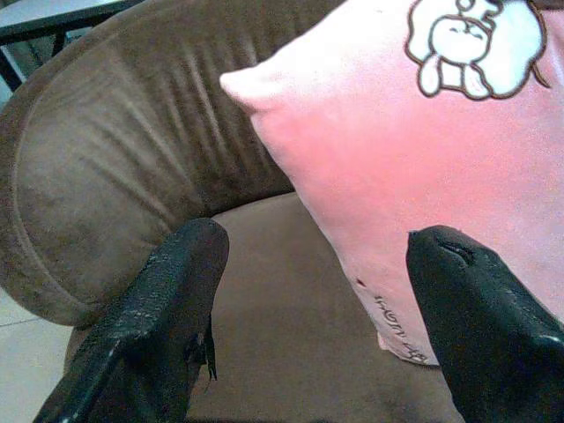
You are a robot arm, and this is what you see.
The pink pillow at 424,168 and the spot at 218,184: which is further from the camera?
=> spot at 218,184
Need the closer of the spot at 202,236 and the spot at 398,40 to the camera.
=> spot at 202,236
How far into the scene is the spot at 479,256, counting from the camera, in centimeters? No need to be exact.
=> 8
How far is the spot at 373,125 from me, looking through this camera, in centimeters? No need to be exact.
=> 27
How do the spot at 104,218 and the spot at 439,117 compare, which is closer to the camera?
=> spot at 439,117
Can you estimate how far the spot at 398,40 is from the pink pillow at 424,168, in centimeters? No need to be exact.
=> 10
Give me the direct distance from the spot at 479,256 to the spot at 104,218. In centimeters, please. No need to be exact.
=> 56
